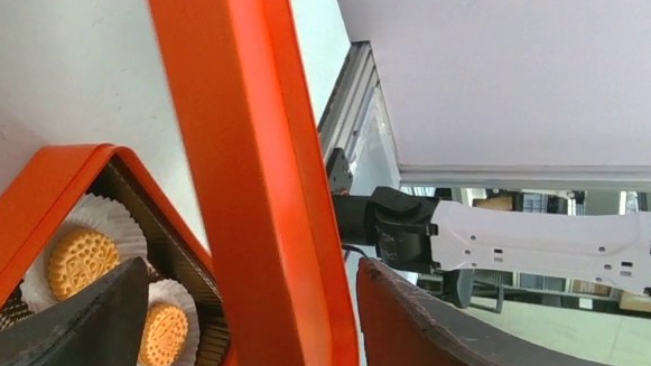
Which side of the photo, top or bottom, should a crop start from so that the tan cookie @ column 83, row 260 disappears before the orange cookie @ column 165, row 322?
top
Reading the photo row by row from the top, which of the orange cookie @ column 165, row 322 or the tan cookie @ column 83, row 260 would you reach first?
the tan cookie
Suppose the gripper grabbed at its current spot and missed the white paper liner @ column 100, row 215; from the camera's view, was the white paper liner @ column 100, row 215 to the left or right of the miss?
left
